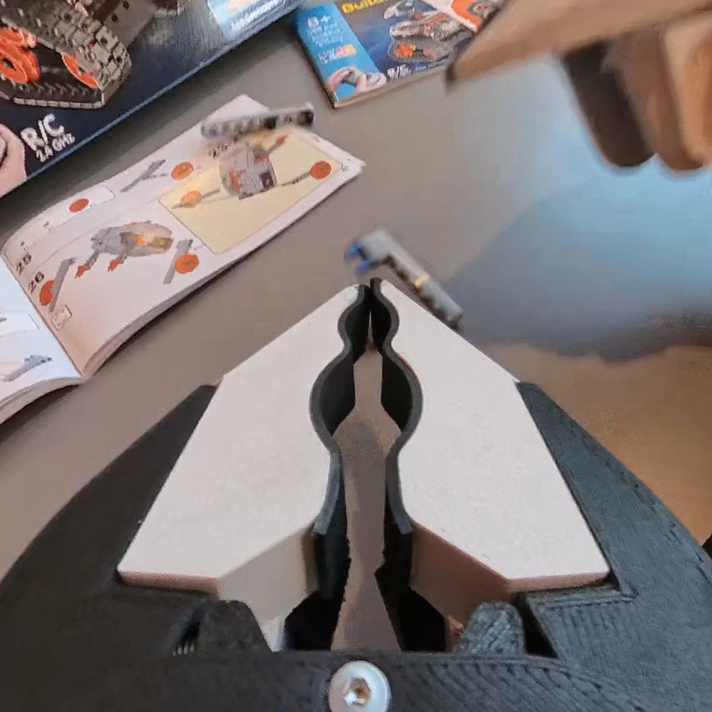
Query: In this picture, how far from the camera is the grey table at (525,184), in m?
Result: It's 0.260 m away.
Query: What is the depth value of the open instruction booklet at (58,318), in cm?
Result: It's 26.8 cm away.
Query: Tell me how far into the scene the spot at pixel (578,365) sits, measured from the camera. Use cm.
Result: It's 20.5 cm away.
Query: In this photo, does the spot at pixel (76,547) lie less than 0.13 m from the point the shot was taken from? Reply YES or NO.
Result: YES
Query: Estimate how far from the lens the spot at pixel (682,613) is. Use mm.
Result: Around 60 mm.
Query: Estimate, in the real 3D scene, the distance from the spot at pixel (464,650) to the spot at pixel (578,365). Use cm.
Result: Close to 16.9 cm.
